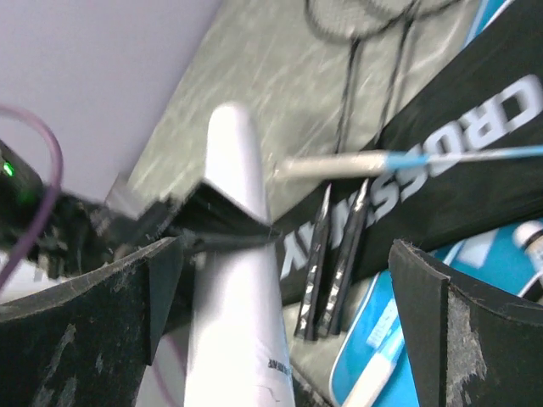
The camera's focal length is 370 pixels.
**The white tube near (238, 359): which way does the black cover near (521, 76) have to move to get there, right or left?
1. left
2. right**
1.

**With the camera as the reference point, is the black cover near (521, 76) farther or closer than the white tube near (238, 359)?
1. farther
2. closer**
1.

**Which way, up or down in the image, would the black cover near (521, 76) have to slide to end up at the white tube near (238, 359)?
1. down
2. up**
1.

